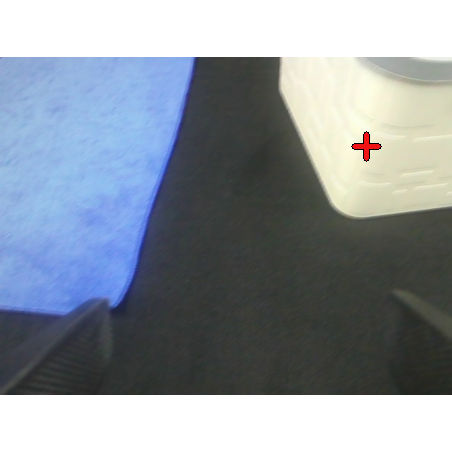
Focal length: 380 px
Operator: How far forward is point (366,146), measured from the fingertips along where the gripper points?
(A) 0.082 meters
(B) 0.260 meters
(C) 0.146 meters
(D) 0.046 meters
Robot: (B) 0.260 meters
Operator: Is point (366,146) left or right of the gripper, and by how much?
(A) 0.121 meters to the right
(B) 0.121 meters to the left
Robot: (A) 0.121 meters to the right
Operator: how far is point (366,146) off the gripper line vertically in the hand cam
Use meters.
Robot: 0.011 meters up
